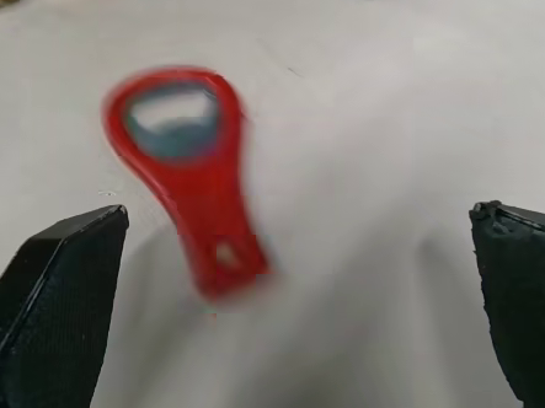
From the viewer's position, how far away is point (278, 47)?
0.576ft

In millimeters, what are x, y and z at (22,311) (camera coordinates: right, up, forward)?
(-32, -14, 62)

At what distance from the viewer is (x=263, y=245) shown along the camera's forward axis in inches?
5.05

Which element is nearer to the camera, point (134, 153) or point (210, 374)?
point (210, 374)

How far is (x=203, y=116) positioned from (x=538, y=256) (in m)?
0.104

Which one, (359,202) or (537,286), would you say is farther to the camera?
(359,202)

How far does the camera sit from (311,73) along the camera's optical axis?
0.549 feet

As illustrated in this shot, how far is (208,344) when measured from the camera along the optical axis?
11.4 cm

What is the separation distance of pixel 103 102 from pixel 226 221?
0.214ft

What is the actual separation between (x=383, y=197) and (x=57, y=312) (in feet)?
0.307

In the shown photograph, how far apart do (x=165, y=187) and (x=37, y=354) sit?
7.5 centimetres

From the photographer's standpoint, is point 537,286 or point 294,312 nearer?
point 537,286

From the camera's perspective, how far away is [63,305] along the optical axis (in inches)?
2.78

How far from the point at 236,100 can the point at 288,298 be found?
0.070 m

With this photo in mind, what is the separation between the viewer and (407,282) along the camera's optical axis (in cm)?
12.3

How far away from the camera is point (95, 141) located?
5.83 inches

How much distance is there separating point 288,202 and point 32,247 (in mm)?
76

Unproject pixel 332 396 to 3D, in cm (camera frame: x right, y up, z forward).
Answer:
(1.3, -4.2, 10.9)

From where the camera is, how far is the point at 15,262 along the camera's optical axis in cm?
7.1

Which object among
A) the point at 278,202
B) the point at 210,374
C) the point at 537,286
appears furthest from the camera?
the point at 278,202

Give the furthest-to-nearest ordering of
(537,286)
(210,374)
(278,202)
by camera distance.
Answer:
(278,202) → (210,374) → (537,286)

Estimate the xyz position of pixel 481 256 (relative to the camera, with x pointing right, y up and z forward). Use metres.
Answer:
(0.041, -0.010, 0.098)

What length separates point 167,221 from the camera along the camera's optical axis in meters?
0.131
